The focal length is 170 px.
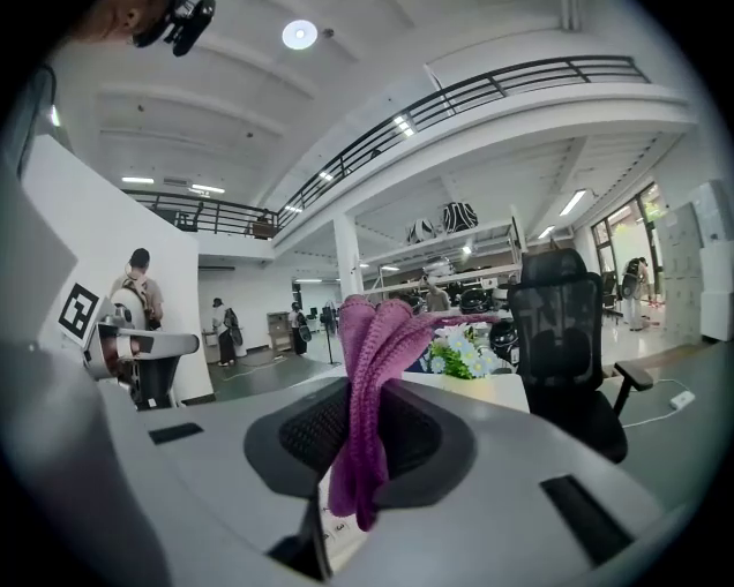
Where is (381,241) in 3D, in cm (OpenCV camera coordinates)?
(35.8, -128.7, 421.0)

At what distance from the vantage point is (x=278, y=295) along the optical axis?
16.271ft

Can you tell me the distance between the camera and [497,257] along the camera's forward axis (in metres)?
4.70

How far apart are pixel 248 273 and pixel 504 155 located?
19.388 ft

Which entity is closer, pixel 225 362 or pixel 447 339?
pixel 447 339

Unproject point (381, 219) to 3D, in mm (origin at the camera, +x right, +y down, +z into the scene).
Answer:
(294, -1496, 3365)

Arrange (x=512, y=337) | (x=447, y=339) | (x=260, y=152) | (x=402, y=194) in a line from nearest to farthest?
(x=447, y=339) → (x=512, y=337) → (x=402, y=194) → (x=260, y=152)

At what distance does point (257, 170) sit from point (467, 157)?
6430mm

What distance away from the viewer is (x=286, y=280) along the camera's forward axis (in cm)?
520.2

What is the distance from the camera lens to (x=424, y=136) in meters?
1.47

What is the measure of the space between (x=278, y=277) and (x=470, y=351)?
219.43 inches

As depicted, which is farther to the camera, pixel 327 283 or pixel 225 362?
pixel 327 283

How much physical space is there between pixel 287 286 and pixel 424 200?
450.9 cm

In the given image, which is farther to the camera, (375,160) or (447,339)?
(375,160)

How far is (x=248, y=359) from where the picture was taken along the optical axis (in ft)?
11.75

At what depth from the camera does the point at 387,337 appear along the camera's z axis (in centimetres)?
10.1

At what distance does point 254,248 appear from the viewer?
3.63 metres

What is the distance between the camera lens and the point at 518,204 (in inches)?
103.86

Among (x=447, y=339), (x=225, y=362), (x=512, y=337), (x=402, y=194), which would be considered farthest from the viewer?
(x=225, y=362)

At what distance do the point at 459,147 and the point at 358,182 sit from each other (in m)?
1.35

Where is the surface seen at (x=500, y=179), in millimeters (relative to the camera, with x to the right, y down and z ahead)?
(2051, -1744, 2006)

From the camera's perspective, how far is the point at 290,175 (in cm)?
504.0

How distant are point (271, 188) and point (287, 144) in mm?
1506
